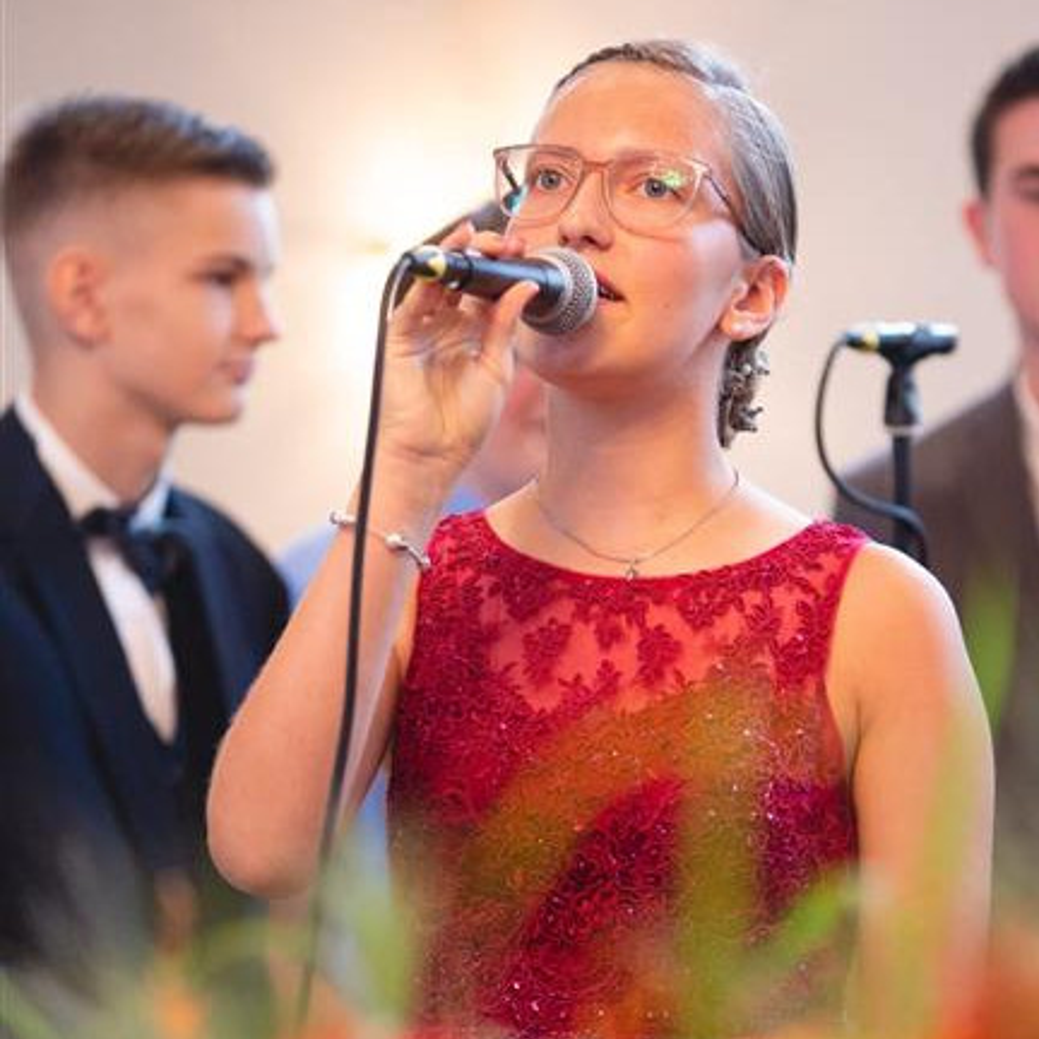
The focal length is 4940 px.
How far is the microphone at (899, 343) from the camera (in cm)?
345.4
